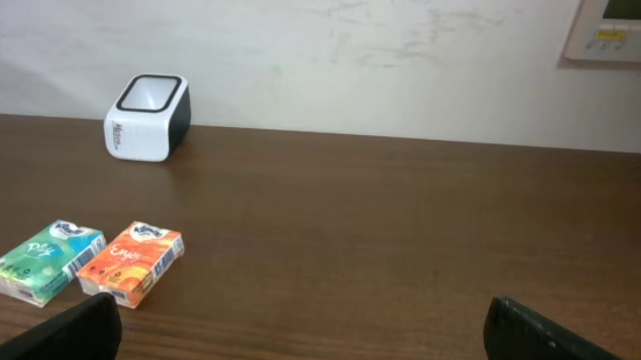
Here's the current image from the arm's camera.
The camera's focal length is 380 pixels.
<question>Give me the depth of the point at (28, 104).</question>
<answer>62.2 cm.</answer>
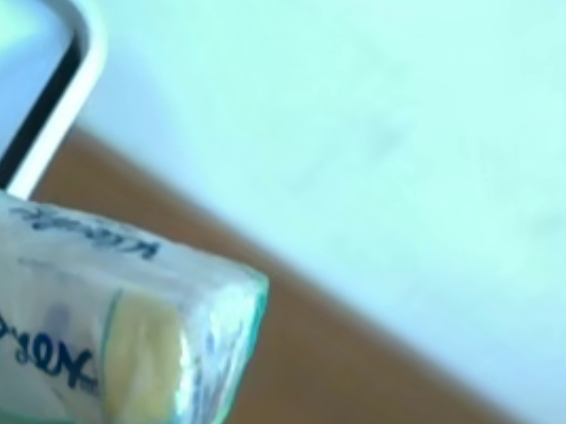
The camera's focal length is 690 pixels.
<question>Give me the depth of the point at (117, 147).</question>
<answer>32.3 cm.</answer>
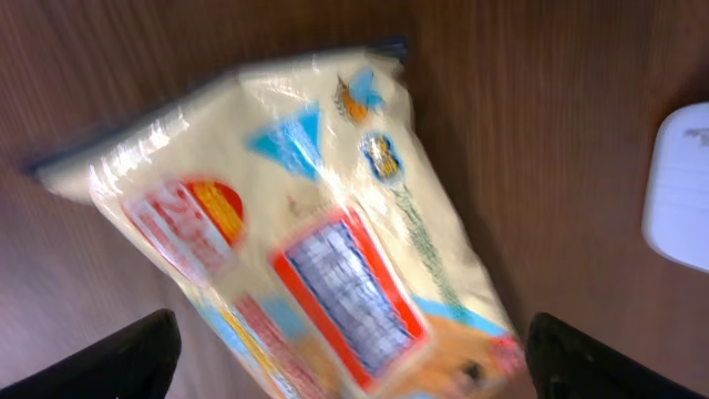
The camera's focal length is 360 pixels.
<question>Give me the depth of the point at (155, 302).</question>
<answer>17.0 cm.</answer>
